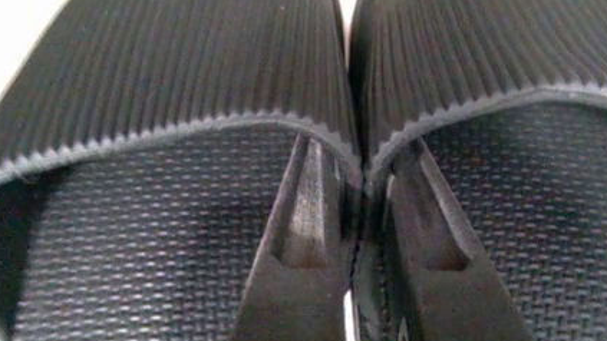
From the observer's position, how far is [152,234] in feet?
0.452

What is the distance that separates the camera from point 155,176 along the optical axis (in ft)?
0.478

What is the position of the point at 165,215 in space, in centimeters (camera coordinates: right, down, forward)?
(-4.0, 1.3, 14.1)

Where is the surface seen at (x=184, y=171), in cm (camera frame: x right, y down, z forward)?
(-3.7, 0.0, 14.7)

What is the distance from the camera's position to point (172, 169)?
147 millimetres

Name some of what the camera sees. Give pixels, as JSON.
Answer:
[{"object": "black ribbed rubber slippers", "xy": [197, 63]}]

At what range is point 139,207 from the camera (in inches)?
5.57

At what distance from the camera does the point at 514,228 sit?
5.27 inches

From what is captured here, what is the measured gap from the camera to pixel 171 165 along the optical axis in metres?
0.147

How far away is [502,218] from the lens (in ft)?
0.445

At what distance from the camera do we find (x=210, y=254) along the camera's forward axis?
5.28 inches
